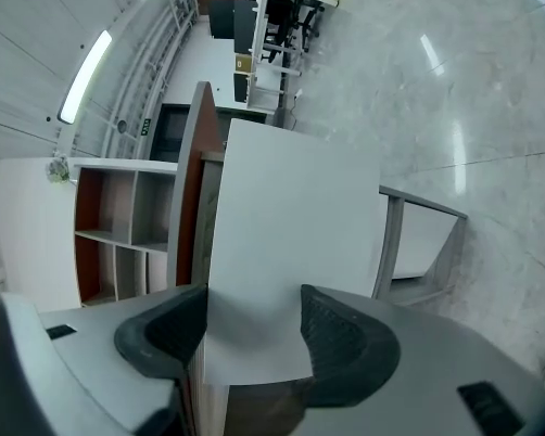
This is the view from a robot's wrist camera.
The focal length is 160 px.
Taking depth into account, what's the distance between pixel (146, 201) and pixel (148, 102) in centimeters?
about 346.4 cm
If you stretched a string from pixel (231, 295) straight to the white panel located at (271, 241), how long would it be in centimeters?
about 4.3 cm
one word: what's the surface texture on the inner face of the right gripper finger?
Ridged
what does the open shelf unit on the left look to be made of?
It looks like it's made of wood or wood-effect board.
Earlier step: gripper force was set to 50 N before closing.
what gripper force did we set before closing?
50 N
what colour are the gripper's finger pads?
The finger pads are black.
